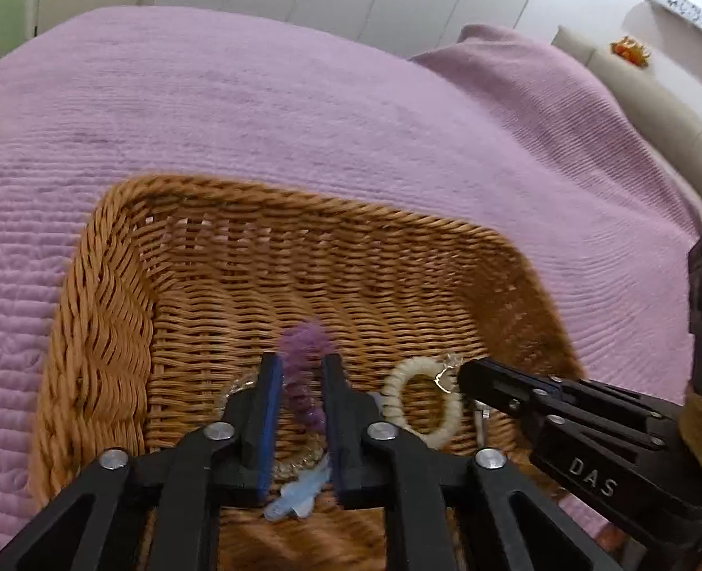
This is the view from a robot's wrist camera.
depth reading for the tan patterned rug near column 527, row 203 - not in this picture
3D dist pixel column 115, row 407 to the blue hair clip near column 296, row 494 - 0.083 m
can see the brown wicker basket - yes
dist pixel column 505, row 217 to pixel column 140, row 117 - 0.484 m
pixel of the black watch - black watch not visible
